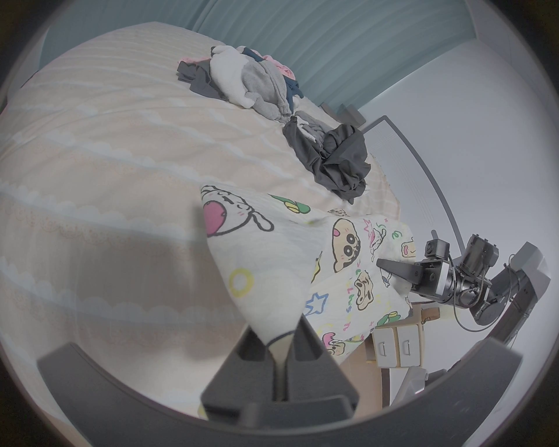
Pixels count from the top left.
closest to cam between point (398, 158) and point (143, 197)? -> point (143, 197)
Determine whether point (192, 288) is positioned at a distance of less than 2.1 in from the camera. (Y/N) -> N.
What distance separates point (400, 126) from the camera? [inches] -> 39.7
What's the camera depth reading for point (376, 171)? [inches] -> 34.3
